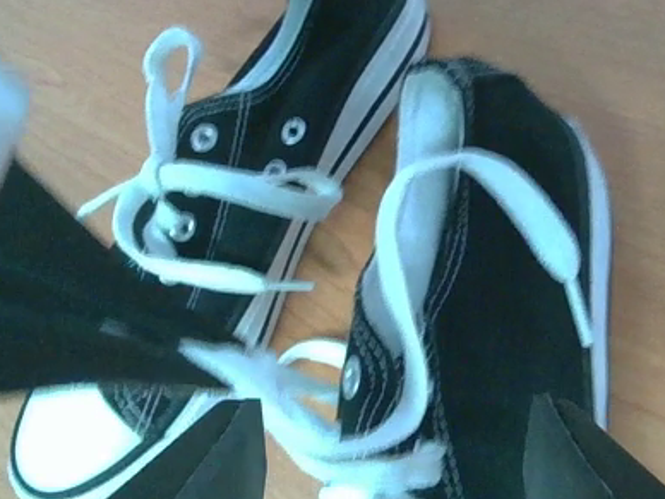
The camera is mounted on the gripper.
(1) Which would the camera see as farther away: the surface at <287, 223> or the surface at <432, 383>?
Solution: the surface at <287, 223>
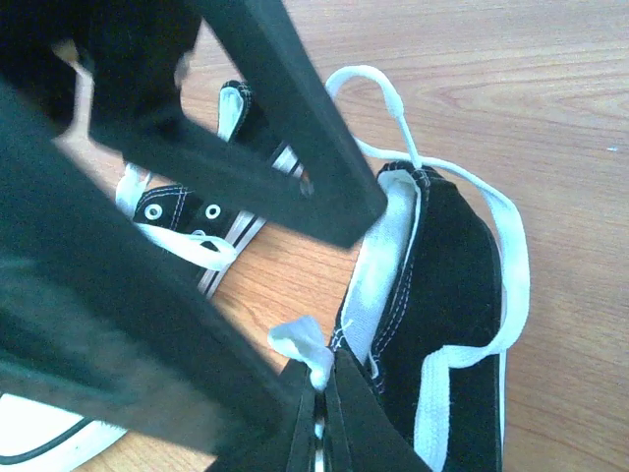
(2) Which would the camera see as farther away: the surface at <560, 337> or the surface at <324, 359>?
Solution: the surface at <560, 337>
